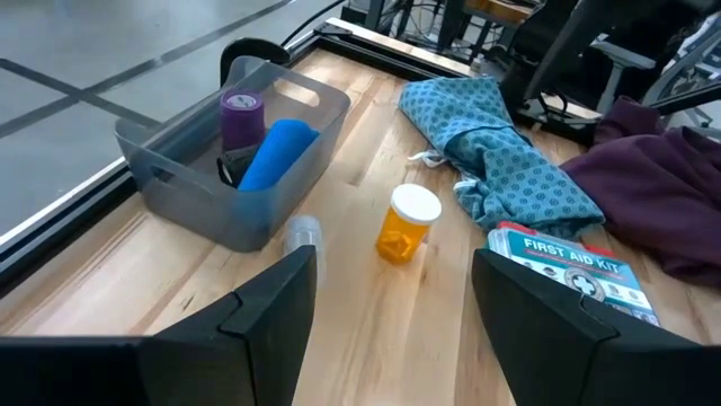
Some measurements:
Operator: how far is the blue roll near <276, 152> away from the gripper tips
Robot: 0.238 meters.
Operator: What direction, left or right, puts the gripper in line with the grey bin near <193, 185>?
Robot: Left.
Operator: remaining TCP advance to the grey bin near <193, 185>?
Robot: 0.164 meters.
